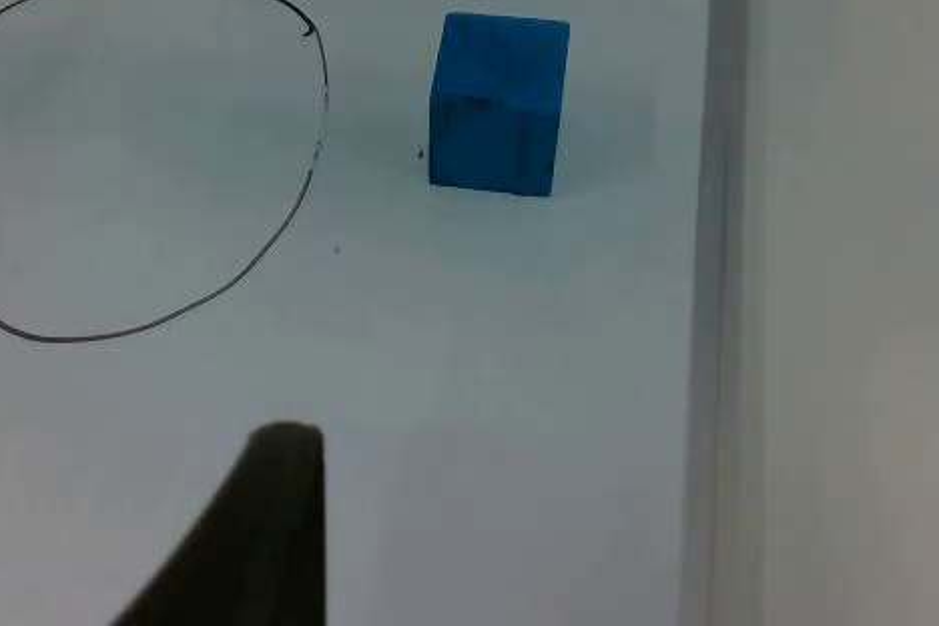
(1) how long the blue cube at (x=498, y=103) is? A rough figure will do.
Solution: 0.07 metres.
